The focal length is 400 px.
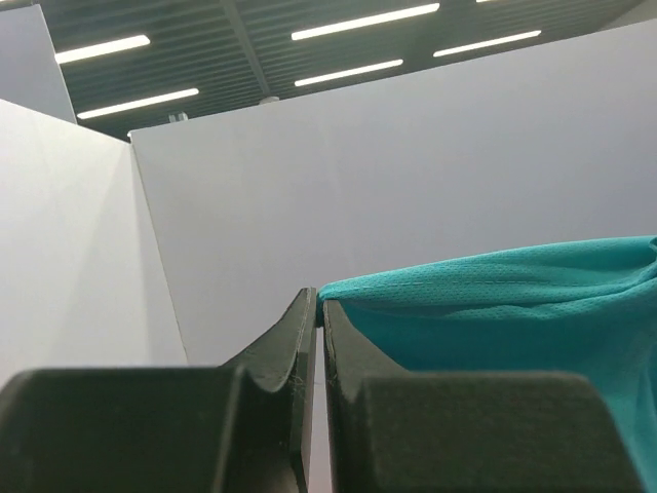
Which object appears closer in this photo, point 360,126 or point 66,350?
point 66,350

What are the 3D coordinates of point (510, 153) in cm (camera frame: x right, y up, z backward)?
(38.5, 19.5, -81.0)

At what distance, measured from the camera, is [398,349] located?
15.3cm

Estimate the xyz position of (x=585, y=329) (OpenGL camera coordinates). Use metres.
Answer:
(0.094, -0.028, -0.141)

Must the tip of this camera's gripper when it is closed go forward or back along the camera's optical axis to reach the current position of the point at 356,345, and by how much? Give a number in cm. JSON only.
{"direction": "back", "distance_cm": 5.8}

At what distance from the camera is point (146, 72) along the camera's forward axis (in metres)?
3.226

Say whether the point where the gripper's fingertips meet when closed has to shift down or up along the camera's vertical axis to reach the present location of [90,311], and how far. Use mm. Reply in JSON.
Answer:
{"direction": "down", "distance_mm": 85}

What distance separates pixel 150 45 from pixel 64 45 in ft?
1.976

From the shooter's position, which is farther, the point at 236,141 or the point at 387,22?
the point at 387,22

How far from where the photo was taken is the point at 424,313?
14.3 centimetres

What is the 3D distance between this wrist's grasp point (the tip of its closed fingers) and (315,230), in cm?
70.0

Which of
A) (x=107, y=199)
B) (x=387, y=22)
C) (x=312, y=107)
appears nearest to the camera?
(x=107, y=199)

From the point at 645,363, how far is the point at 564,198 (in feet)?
2.525

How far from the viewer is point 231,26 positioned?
117.67 inches

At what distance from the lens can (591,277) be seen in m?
0.144

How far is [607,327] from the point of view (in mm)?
140

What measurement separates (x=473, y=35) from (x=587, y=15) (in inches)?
34.53

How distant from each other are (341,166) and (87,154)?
48.5 centimetres

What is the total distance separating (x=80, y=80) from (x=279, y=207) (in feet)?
10.709

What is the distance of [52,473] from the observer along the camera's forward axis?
0.028 metres

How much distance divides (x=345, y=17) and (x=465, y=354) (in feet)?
11.033

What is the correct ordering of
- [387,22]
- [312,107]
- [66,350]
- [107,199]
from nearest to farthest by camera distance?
[66,350]
[107,199]
[312,107]
[387,22]

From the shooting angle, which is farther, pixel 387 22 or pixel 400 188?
pixel 387 22

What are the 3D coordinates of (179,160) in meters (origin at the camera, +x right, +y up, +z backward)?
(-0.305, 0.193, -0.866)

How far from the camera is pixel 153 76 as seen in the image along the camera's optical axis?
328.2 centimetres

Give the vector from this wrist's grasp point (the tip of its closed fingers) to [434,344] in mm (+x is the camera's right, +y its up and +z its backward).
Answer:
(44, -17, -1)

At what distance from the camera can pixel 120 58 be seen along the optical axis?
304.6cm
